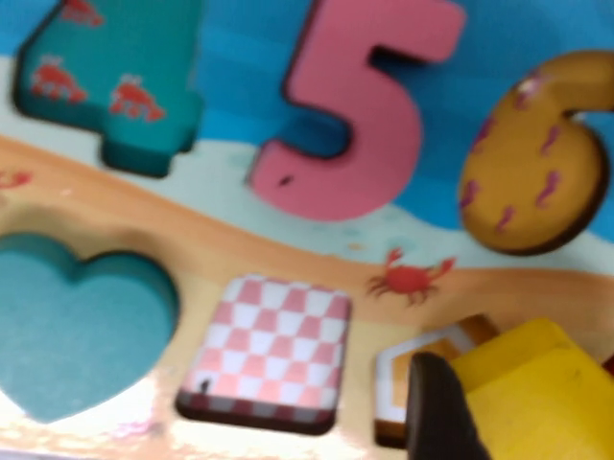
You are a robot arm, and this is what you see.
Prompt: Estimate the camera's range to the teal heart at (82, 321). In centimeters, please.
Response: Around 10.3 centimeters.

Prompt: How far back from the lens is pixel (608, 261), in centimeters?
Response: It's 12.0 centimeters away.

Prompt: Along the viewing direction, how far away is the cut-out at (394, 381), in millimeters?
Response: It's about 126 millimeters away.

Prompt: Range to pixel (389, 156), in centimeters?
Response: It's 9.9 centimeters away.

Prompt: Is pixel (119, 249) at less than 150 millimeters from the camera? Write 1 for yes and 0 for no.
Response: 1

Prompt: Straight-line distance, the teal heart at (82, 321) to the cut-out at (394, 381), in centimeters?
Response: ~6.6 centimeters

